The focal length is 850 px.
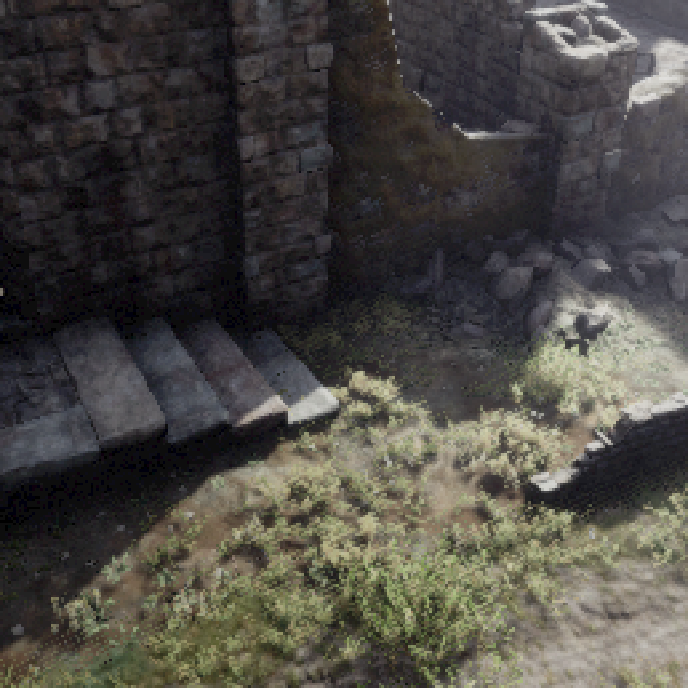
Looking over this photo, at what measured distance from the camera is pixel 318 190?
1187 cm

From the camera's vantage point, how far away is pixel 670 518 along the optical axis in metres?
9.99

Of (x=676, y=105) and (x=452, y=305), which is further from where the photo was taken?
(x=676, y=105)

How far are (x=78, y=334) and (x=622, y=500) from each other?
23.4 ft

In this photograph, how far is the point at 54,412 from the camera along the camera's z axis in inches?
410

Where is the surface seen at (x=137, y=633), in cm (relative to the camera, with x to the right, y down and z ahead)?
(-196, 270, 899)

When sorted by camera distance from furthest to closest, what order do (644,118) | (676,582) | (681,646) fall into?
(644,118), (676,582), (681,646)

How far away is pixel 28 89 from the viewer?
9595 mm

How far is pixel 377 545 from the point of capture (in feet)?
32.2

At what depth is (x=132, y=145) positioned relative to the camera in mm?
10575

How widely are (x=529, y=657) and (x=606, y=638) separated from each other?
837mm

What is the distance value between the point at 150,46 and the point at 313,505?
572cm

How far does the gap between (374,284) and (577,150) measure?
4068 mm

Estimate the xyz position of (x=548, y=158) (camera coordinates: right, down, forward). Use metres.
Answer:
(3.46, -3.17, 13.92)

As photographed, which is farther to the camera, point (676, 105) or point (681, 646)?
point (676, 105)

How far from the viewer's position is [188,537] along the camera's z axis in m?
9.91

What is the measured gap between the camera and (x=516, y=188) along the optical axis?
14.0 meters

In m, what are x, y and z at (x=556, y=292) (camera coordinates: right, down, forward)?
(3.45, -0.90, 13.65)

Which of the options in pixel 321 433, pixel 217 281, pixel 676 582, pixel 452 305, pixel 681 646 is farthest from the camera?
pixel 452 305

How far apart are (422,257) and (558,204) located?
2.60 metres

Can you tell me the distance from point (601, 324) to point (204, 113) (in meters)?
6.81

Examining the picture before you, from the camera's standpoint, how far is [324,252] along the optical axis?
12497mm
